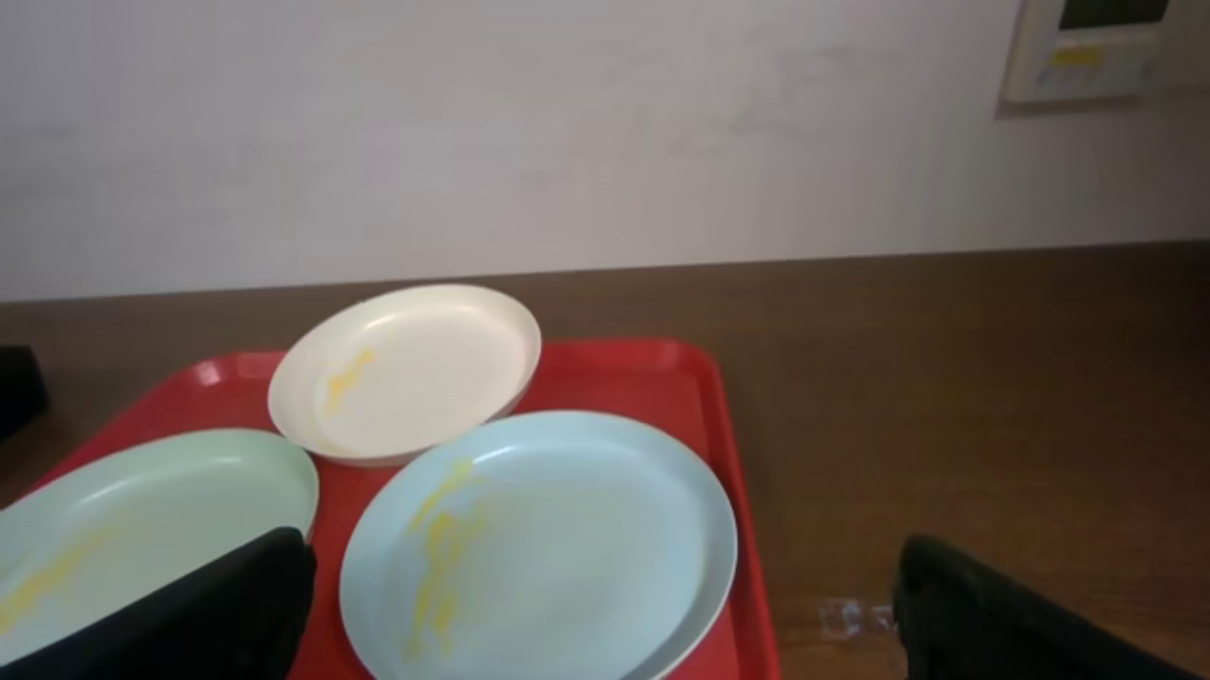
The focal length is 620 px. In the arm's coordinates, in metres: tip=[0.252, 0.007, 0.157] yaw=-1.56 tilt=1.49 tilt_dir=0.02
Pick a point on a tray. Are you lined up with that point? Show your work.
Tray: at (728, 454)
Where the gripper would land if lowered vertically: below the image
Gap right in the image ≈ 0.060 m
Gap up in the image ≈ 0.206 m
Image right, in the arm's axes = (cos(yaw), sin(yaw)) = (cos(-1.56), sin(-1.56)) = (0.011, -1.000)
Image up, in the arm's axes = (-sin(yaw), cos(yaw)) = (1.000, 0.011)
Move = gap right × image right + gap up × image up = 0.060 × (0.011, -1.000) + 0.206 × (1.000, 0.011) = (0.207, -0.058) m
Target = tip + move = (0.252, 0.007) + (0.207, -0.058) = (0.459, -0.051) m
Distance to move = √(0.207² + (-0.058)²) = 0.215 m
Lined up (within 0.02 m)? 0.215 ≥ 0.02, so no
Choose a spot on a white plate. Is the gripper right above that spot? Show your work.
White plate: at (405, 371)
Where the gripper would land if lowered vertically: below the image
Gap right in the image ≈ -0.159 m
Gap up in the image ≈ 0.319 m
Image right, in the arm's axes = (cos(yaw), sin(yaw)) = (cos(-1.56), sin(-1.56)) = (0.011, -1.000)
Image up, in the arm's axes = (-sin(yaw), cos(yaw)) = (1.000, 0.011)
Move = gap right × image right + gap up × image up = -0.159 × (0.011, -1.000) + 0.319 × (1.000, 0.011) = (0.317, 0.163) m
Target = tip + move = (0.252, 0.007) + (0.317, 0.163) = (0.569, 0.170) m
Distance to move = √(0.317² + 0.163²) = 0.356 m
Lined up (within 0.02 m)? 0.356 ≥ 0.02, so no
